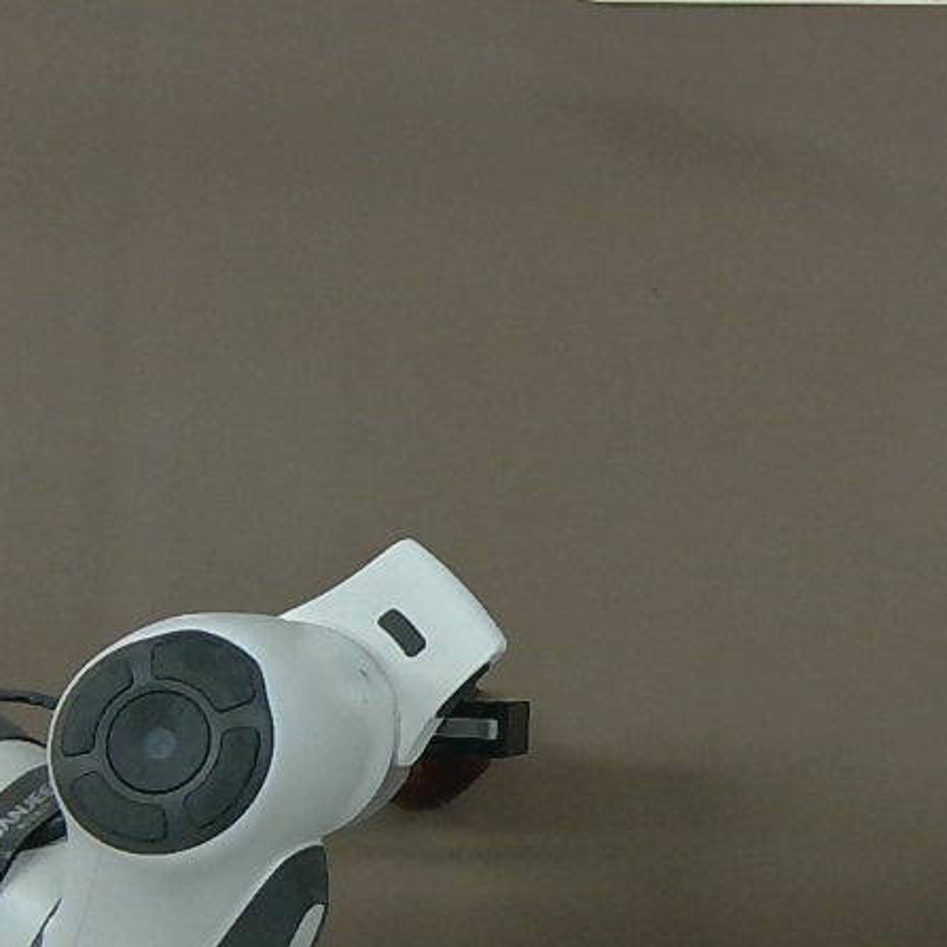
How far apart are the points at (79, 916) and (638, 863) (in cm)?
42.7
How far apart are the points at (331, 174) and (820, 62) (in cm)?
31.9
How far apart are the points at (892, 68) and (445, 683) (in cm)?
54.1
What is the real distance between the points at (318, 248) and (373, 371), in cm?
8.6
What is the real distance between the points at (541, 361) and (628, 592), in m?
0.153
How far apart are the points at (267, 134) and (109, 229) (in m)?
0.116
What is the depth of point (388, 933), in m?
0.849
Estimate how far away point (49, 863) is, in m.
0.493
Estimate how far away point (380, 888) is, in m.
0.854
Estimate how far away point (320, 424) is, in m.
0.891
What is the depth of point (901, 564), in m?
0.885
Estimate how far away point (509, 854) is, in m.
0.857
